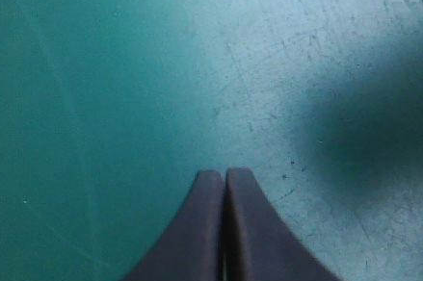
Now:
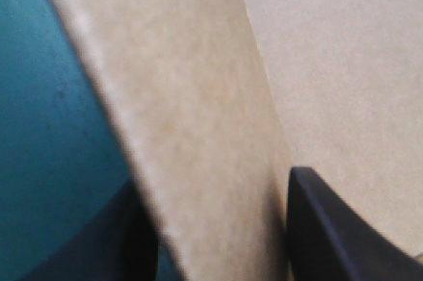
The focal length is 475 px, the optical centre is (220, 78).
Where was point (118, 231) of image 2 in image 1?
on the gripper
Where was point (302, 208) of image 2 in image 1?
on the gripper
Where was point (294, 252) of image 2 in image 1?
on the gripper
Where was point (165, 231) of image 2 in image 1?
moved
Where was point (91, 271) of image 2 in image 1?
on the gripper
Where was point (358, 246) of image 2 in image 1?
on the gripper
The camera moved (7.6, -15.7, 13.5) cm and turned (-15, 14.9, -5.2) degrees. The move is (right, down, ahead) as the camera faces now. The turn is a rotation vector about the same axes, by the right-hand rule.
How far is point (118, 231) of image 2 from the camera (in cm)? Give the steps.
Same point in image 1: it moves with the camera, so can't triangulate
Depth ~ 8.7 cm
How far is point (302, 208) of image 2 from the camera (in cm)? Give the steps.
Same point in image 1: it moves with the camera, so can't triangulate
Depth ~ 10.2 cm
